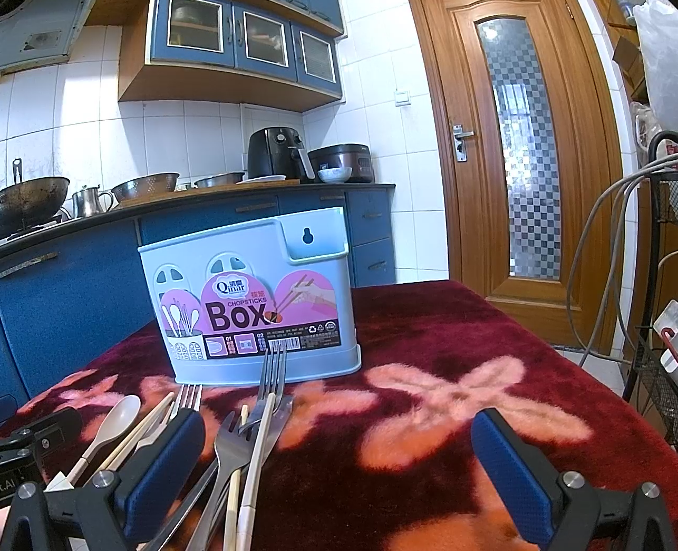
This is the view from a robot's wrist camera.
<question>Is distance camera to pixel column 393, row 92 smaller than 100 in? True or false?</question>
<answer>True</answer>
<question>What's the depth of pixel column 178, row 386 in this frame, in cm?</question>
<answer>Approx. 26.5 cm</answer>
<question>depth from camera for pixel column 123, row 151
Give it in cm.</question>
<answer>Approx. 99.8 cm</answer>
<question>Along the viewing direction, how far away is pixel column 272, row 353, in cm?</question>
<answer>Approx. 27.0 cm</answer>
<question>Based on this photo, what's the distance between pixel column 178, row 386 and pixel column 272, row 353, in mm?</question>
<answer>Approx. 101 mm</answer>
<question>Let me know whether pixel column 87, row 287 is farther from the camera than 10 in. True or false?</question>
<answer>True</answer>
